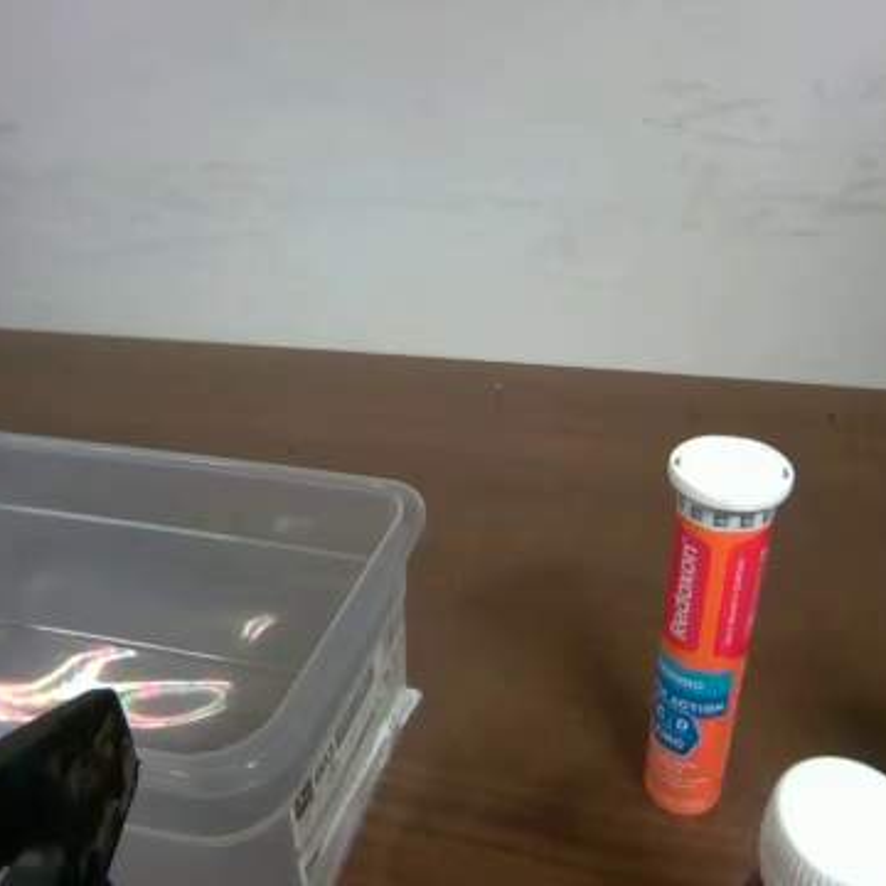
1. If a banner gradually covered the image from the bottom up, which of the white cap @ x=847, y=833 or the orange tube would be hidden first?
the white cap
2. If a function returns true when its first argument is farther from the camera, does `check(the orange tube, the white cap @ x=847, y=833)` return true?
yes
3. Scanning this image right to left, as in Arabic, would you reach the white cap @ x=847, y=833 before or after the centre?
before
